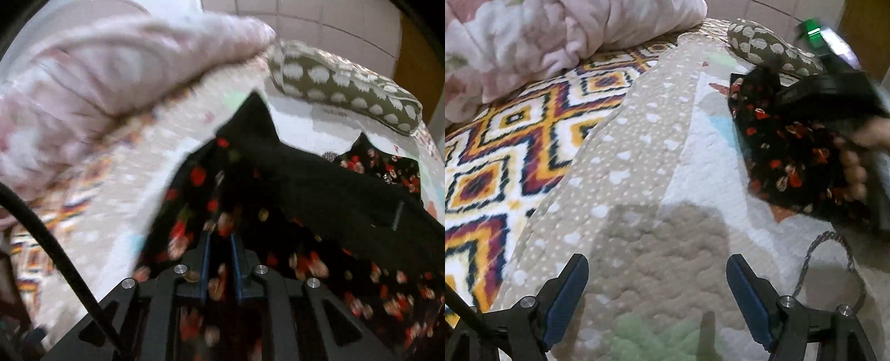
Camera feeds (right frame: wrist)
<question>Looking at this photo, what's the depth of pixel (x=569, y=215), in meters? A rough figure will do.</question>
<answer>Estimated at 0.15 meters.</answer>
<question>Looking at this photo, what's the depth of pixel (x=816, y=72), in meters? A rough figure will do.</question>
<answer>Estimated at 0.46 meters.</answer>
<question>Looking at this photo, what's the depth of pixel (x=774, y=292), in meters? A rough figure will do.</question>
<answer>Estimated at 0.07 meters.</answer>
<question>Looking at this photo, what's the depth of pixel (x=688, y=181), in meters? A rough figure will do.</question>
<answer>Estimated at 0.20 meters.</answer>
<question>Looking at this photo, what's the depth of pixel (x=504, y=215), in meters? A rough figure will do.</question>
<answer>Estimated at 0.15 meters.</answer>
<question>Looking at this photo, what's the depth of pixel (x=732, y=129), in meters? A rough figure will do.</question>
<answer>Estimated at 0.26 meters.</answer>
